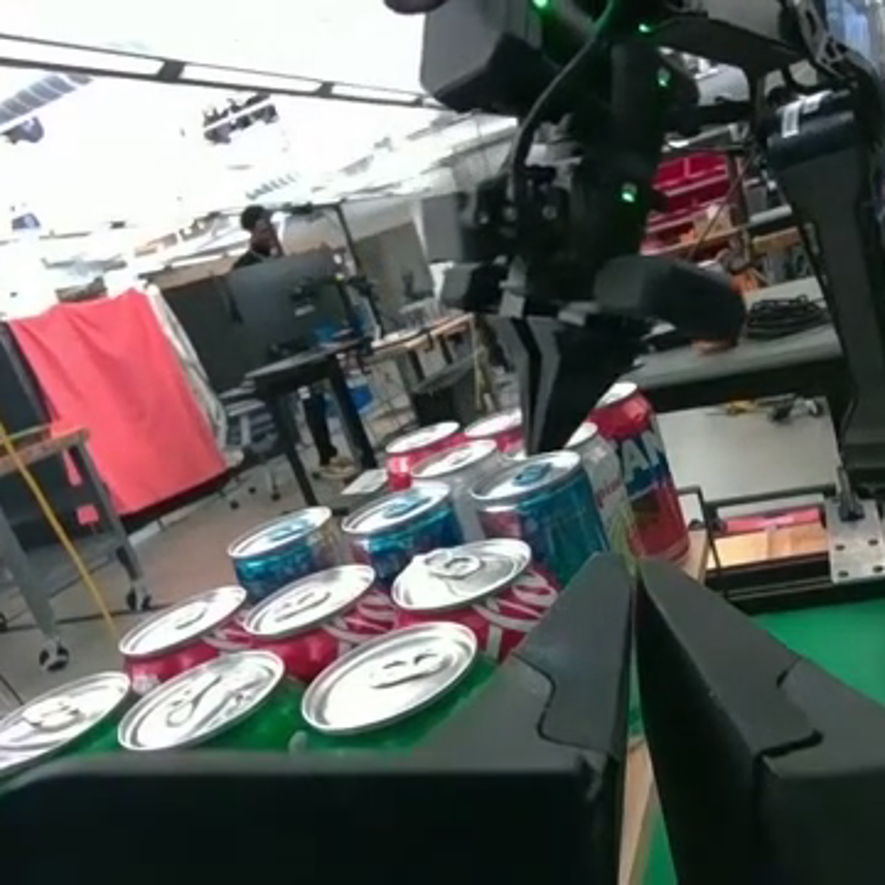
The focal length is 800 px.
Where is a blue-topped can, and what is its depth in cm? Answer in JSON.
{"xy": [291, 544], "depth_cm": 37.1}
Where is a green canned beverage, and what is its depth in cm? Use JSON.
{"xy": [62, 723], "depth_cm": 26.7}
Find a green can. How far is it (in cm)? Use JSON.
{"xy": [411, 677], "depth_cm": 23.7}
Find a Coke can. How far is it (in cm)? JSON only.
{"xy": [625, 414], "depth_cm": 52.2}
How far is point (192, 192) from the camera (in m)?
5.041
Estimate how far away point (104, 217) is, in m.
4.871
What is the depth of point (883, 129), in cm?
56.6
